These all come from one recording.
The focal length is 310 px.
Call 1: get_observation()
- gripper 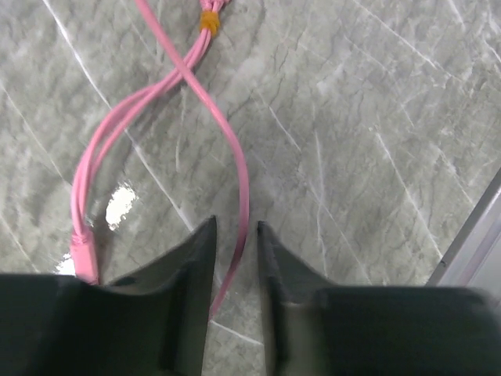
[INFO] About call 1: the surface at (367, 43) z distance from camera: 0.19 m
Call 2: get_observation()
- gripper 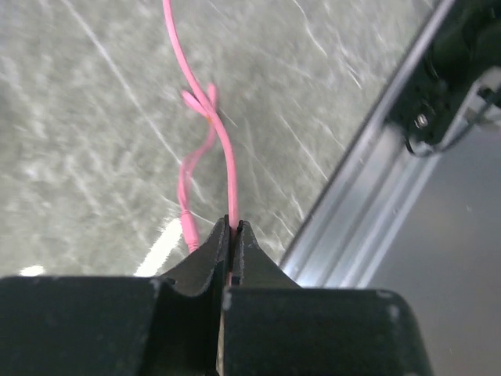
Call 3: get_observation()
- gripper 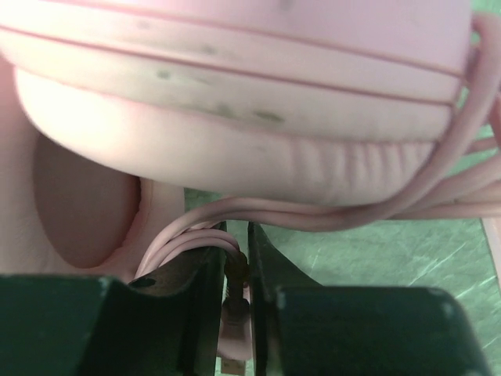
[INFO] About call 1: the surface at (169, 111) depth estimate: 0.17 m
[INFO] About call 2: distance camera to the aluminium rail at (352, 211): 0.35 m
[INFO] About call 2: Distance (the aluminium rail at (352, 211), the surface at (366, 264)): 0.06 m
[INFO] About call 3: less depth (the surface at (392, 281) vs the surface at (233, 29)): The surface at (233, 29)
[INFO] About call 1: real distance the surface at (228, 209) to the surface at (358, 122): 0.10 m
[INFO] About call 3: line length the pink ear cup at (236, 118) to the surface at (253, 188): 0.02 m
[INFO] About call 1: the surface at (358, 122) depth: 0.19 m
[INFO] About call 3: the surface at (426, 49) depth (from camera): 0.08 m
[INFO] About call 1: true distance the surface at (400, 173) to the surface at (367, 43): 0.08 m
